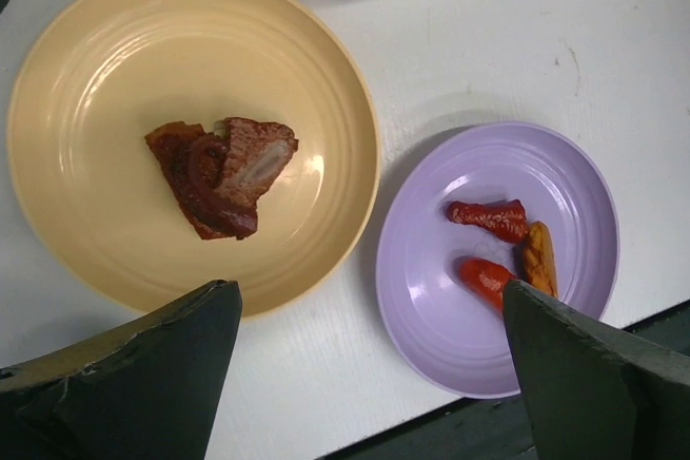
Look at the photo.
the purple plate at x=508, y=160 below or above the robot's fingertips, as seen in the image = above
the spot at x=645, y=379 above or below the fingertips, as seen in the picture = below
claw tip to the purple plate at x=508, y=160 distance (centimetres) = 22.3
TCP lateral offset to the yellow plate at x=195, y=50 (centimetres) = 10.5 to the left
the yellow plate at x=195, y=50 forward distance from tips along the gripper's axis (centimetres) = 17.2
